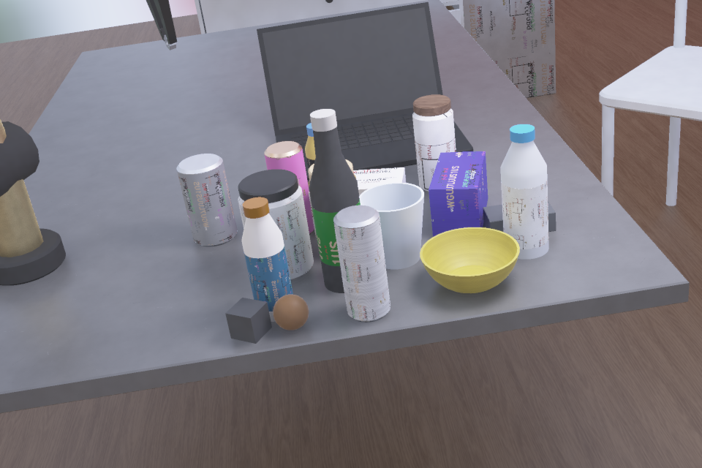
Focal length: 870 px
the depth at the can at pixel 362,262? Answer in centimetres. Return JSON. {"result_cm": 99.8}
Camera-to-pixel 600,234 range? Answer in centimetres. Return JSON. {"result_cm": 115.7}
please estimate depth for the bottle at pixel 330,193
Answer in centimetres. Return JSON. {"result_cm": 104.2}
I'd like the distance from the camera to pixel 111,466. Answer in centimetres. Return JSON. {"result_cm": 179.5}
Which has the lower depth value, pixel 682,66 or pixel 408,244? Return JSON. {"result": "pixel 408,244"}
